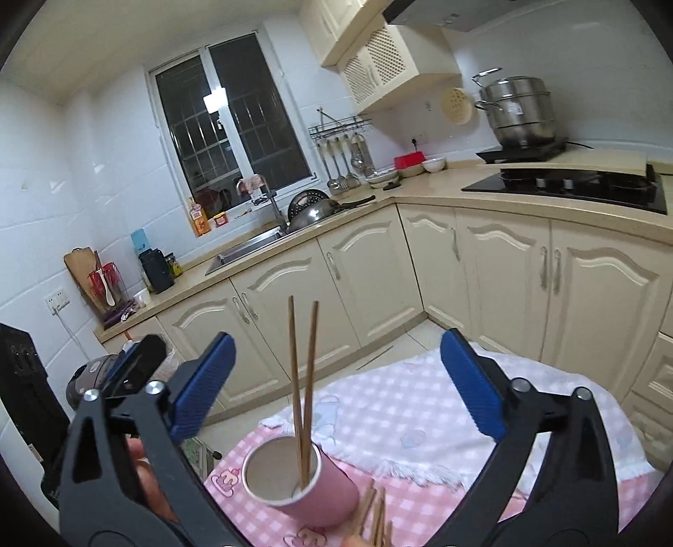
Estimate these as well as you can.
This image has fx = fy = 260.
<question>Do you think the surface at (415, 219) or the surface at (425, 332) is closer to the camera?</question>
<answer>surface at (415, 219)</answer>
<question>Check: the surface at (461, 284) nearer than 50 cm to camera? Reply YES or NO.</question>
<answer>NO</answer>
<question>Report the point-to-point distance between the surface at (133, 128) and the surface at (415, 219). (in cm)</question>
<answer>184.1</answer>
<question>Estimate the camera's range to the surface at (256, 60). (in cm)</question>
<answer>139.0</answer>
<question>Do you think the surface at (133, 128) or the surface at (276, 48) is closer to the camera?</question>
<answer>surface at (133, 128)</answer>
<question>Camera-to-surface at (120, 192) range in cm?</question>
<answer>118.9</answer>
